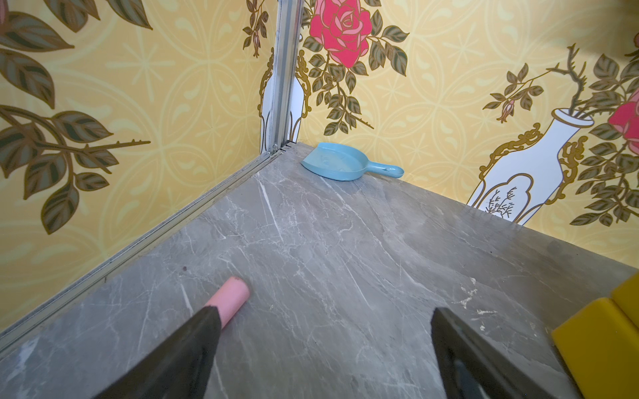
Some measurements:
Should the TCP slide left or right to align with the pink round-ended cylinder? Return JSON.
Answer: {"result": "left"}
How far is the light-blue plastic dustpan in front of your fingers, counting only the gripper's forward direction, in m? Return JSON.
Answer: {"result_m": 0.372}
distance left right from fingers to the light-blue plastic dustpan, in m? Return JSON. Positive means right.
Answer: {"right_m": 0.030}
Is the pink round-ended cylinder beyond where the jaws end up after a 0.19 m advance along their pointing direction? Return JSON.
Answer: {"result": false}
